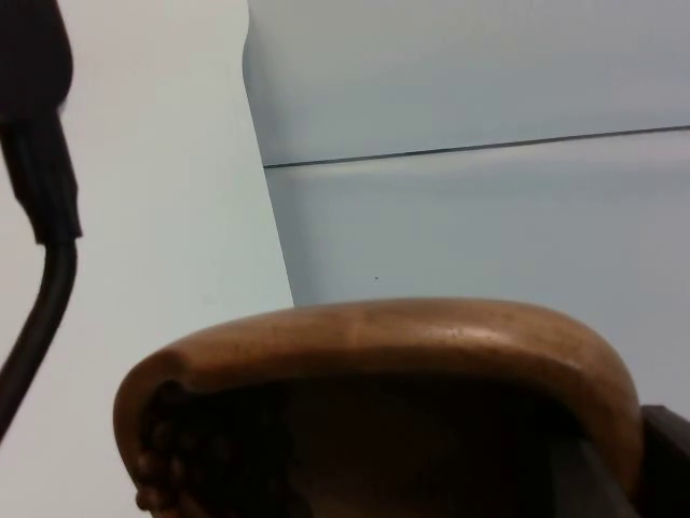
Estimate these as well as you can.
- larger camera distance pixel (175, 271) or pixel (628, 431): pixel (175, 271)
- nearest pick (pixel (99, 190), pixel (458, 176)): pixel (99, 190)
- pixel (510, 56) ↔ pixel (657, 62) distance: 95 mm
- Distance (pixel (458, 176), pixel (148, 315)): 260 mm
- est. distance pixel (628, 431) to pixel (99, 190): 388 mm
